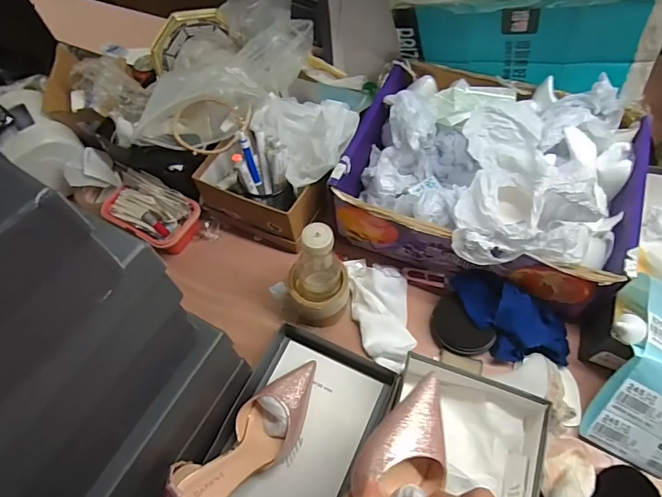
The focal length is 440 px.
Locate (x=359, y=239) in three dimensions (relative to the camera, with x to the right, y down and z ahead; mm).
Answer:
(45, -15, 694)

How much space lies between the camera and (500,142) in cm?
60.0

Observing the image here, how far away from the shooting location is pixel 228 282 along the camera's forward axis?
781 mm

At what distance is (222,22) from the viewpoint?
31.99 inches

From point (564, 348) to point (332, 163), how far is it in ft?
1.356

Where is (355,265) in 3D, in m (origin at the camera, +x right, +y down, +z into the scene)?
(0.041, 0.027, 0.716)

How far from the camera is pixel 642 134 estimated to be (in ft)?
2.076

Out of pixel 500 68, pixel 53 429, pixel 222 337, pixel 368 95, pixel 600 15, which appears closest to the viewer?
pixel 53 429

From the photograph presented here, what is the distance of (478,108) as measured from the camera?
59.4cm

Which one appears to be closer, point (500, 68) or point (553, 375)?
point (553, 375)

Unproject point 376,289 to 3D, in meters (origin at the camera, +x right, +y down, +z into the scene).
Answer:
(0.068, 0.061, 0.652)

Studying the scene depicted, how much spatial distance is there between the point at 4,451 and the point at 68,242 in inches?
6.09

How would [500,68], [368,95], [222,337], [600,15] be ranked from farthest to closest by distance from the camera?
[368,95] > [500,68] > [600,15] > [222,337]

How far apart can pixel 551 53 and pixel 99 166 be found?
780 millimetres

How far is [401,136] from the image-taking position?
2.131 feet

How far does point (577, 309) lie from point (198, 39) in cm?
79.1

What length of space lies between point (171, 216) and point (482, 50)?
57.3 cm

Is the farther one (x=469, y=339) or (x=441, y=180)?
(x=441, y=180)

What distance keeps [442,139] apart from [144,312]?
1.732 ft

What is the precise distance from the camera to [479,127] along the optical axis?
1.956 ft

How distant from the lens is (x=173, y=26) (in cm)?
79.8

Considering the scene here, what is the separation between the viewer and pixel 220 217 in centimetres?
76.6
